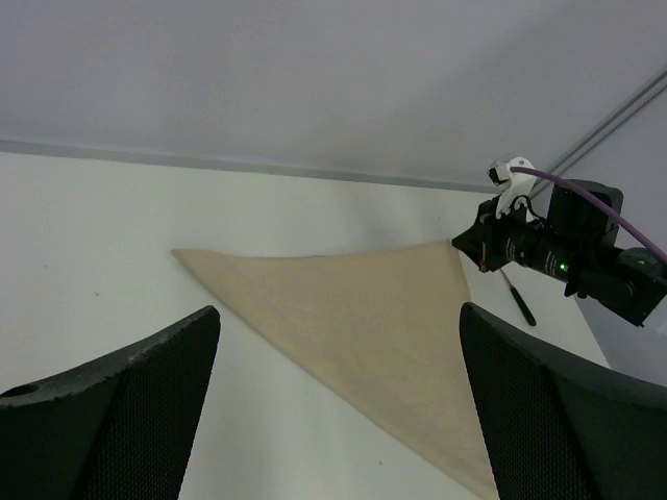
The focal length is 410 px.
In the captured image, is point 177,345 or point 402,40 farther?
point 402,40

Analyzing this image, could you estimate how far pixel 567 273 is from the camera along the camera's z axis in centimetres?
47.4

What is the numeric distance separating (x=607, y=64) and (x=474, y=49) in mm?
279

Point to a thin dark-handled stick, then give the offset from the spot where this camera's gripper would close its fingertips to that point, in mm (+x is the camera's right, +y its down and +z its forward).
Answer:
(518, 297), offset (359, 71, 664)

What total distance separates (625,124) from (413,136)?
467 mm

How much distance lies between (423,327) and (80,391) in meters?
0.66

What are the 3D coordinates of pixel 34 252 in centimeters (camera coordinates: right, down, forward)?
(-39.0, 0.0, 51.9)

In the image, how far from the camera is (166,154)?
669mm

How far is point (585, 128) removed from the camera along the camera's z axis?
87.3 centimetres

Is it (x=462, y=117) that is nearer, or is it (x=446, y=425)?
(x=446, y=425)

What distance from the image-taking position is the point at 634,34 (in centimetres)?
66.8

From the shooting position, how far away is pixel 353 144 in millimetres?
752

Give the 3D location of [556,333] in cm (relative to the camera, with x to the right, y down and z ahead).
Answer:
(43.2, 16.2, 81.0)

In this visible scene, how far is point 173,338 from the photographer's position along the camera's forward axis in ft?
0.35

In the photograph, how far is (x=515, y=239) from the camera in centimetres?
52.9

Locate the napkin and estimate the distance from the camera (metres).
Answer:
(365, 313), 0.662 metres

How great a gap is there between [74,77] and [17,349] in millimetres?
342

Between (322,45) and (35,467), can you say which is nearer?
(35,467)

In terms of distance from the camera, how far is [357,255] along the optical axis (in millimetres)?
715
